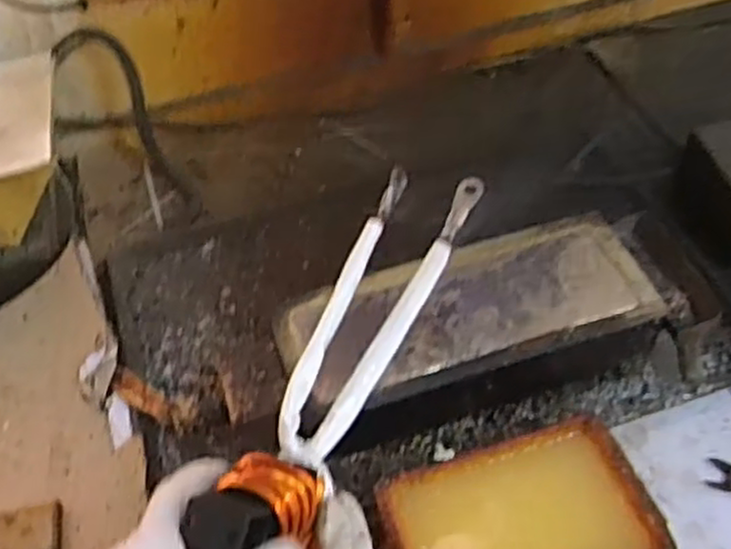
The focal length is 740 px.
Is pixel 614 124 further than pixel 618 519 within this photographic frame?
Yes

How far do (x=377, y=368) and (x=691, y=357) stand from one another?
1.260 ft

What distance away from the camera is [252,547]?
0.368 meters

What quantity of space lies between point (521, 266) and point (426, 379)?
160 millimetres

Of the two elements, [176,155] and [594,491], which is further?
[176,155]

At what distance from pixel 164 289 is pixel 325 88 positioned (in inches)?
16.24

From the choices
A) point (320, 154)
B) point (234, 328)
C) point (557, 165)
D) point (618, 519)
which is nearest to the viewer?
point (618, 519)

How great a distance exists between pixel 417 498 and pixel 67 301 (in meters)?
0.442

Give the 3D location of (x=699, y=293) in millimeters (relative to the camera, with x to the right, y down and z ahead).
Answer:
(313, 20, 693)

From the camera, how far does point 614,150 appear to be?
0.884 m

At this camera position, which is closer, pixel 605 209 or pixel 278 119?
pixel 605 209

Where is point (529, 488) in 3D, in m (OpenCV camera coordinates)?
(0.131, 0.171, 0.572)

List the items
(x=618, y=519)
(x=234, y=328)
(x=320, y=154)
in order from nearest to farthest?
(x=618, y=519) → (x=234, y=328) → (x=320, y=154)

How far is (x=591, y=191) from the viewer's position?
0.845 metres

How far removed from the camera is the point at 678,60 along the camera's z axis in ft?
3.712

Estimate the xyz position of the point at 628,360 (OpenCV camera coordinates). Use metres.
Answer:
(0.255, 0.084, 0.709)

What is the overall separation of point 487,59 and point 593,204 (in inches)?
14.93

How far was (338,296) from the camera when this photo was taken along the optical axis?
522 millimetres

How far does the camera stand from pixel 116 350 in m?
0.724

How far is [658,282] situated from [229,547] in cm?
52.2

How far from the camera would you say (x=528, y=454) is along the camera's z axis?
1.953 feet

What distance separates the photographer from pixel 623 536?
539mm

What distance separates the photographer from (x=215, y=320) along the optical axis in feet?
2.626
